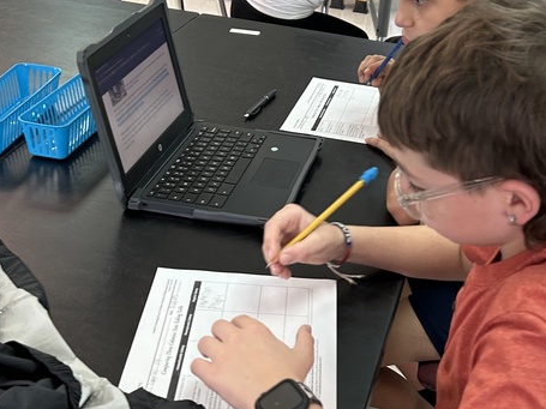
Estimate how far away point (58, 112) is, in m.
1.431
